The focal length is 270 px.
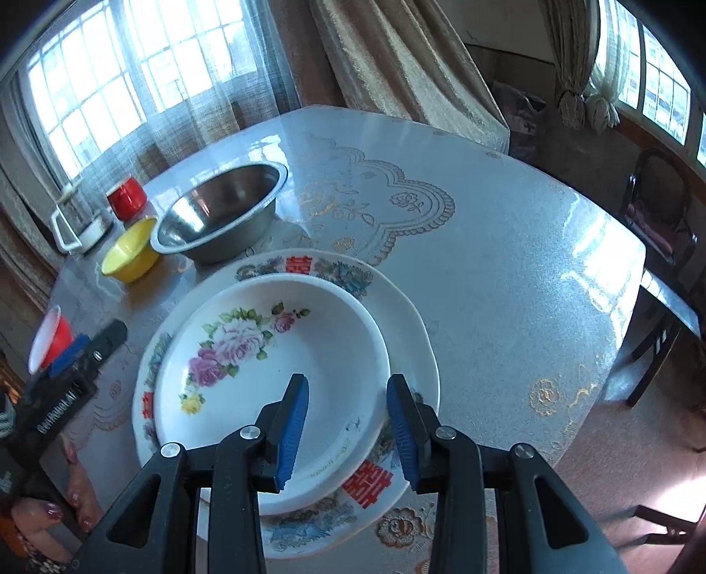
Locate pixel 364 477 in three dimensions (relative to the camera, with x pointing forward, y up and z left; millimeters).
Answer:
(104, -76, -8)

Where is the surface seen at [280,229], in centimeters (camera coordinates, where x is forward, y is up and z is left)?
(28.4, 8.6, 7.4)

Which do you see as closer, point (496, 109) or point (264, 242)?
point (264, 242)

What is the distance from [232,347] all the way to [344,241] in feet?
0.472

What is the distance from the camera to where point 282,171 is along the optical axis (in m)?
0.264

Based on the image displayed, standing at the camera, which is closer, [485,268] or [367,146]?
[485,268]

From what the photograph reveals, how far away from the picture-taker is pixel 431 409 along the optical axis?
0.088 meters

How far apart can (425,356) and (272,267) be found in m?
0.125

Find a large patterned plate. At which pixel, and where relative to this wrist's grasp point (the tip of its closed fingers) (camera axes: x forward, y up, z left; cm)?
(397,345), offset (1.3, 1.6, -2.6)

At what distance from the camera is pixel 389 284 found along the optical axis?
0.533ft

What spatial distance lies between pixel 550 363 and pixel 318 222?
0.255 meters

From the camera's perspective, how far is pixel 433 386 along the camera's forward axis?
122 millimetres

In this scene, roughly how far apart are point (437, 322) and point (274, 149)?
1.545 ft

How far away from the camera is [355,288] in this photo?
171 millimetres

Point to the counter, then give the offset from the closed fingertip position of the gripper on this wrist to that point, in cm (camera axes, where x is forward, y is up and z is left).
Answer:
(508, 274), offset (7.5, 6.5, -13.8)

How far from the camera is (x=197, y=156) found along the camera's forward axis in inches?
23.11

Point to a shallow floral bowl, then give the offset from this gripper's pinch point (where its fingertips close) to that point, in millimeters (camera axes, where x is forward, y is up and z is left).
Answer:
(274,371), offset (34, -4, 47)

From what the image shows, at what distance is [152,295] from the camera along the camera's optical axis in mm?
263

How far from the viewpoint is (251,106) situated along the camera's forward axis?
793mm

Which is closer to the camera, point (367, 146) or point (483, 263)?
point (483, 263)
